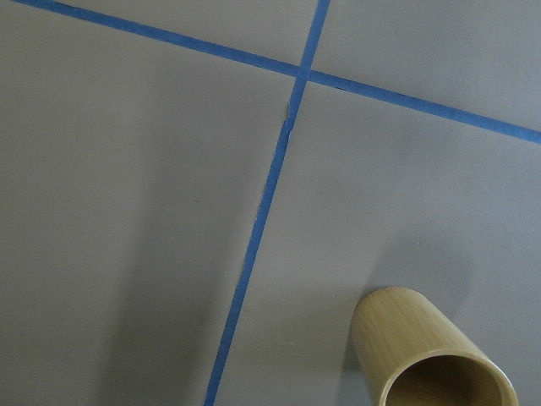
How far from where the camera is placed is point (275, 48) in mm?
354

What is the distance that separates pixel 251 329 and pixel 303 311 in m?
0.052

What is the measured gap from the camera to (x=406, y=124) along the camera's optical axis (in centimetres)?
35.2

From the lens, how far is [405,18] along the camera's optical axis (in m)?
0.347

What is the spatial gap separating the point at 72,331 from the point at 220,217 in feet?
0.604

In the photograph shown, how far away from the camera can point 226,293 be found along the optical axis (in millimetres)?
369

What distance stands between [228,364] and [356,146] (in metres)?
0.237

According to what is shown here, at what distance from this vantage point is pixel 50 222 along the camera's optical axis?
37.4cm

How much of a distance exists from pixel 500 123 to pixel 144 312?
371mm

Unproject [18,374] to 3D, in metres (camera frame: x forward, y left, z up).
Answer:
(0.385, 0.251, -0.171)

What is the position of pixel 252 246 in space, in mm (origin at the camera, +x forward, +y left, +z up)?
(365, 18, -42)

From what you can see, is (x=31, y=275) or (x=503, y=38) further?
(x=31, y=275)

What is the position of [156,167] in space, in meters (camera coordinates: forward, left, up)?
(0.366, 0.107, 0.032)

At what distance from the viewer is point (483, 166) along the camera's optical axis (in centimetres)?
35.0

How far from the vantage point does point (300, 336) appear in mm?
368

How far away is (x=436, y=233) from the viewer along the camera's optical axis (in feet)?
1.168

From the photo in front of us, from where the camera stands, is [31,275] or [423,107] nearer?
[423,107]

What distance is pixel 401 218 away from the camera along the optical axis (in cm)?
35.7

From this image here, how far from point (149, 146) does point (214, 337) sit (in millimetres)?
191

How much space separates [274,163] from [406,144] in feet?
0.395
